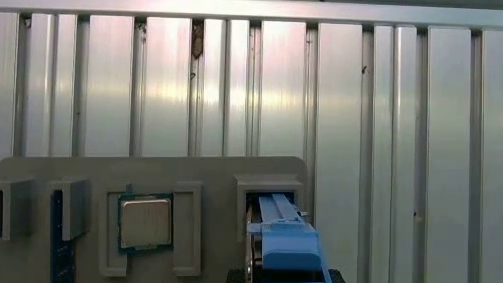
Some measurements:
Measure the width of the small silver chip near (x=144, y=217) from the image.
Somewhere near 0.032 meters.
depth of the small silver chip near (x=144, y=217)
0.254 meters, roughly.
